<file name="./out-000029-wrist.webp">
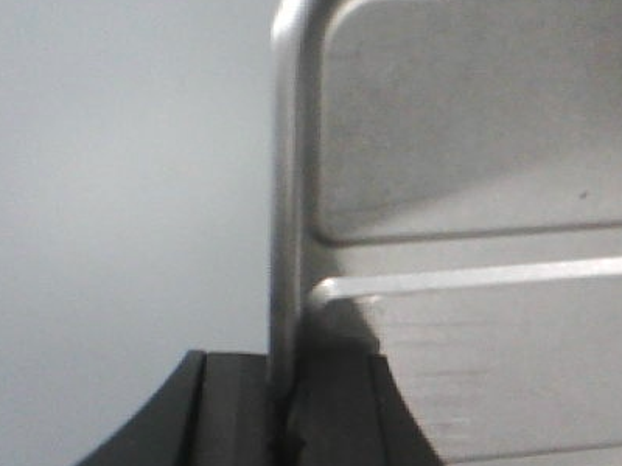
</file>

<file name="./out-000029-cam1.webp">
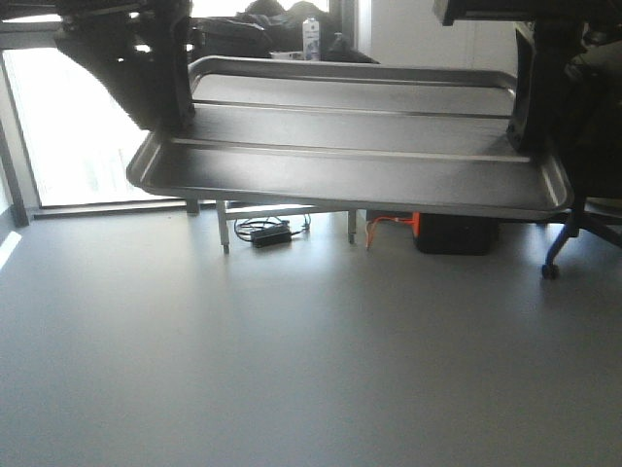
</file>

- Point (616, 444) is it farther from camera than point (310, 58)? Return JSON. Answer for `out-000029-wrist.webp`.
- {"result": true}
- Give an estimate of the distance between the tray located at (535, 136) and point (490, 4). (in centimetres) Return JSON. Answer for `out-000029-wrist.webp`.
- {"result_cm": 2.2}
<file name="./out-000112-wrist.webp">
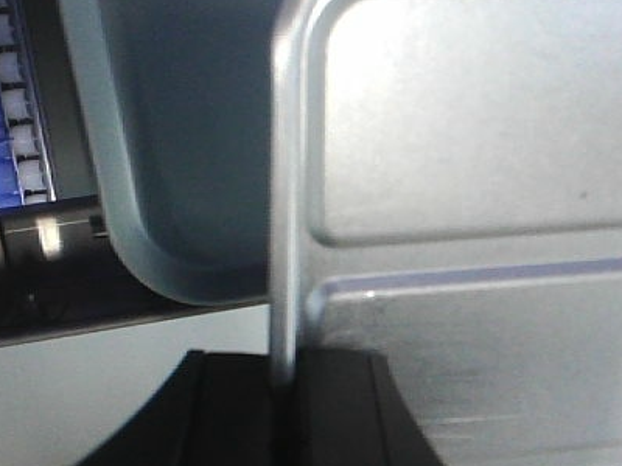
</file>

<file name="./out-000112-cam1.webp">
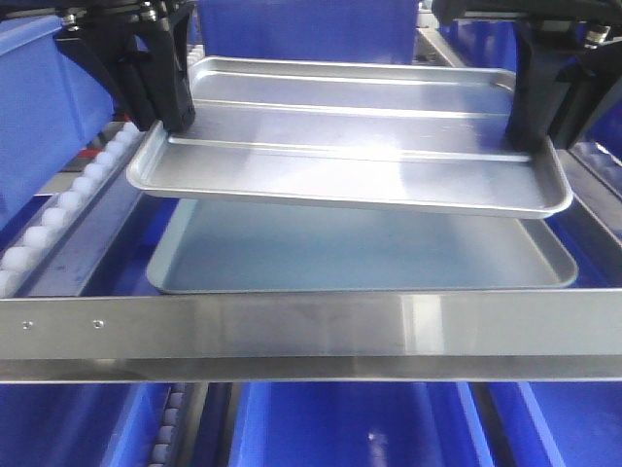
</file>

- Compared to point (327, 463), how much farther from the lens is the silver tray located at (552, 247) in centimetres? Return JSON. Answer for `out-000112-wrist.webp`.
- {"result_cm": 5.5}
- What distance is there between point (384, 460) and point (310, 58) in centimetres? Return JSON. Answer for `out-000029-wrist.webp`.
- {"result_cm": 6.0}
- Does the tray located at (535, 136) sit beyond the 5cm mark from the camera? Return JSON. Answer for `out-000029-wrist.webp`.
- {"result": true}
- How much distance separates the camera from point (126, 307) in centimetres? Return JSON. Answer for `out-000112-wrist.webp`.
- {"result_cm": 28.5}
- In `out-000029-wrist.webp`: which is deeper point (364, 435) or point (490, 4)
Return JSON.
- {"result": "point (490, 4)"}
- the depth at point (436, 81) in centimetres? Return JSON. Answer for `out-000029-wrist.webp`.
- {"result_cm": 11.9}
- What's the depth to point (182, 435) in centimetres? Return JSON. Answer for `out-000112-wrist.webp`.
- {"result_cm": 8.6}
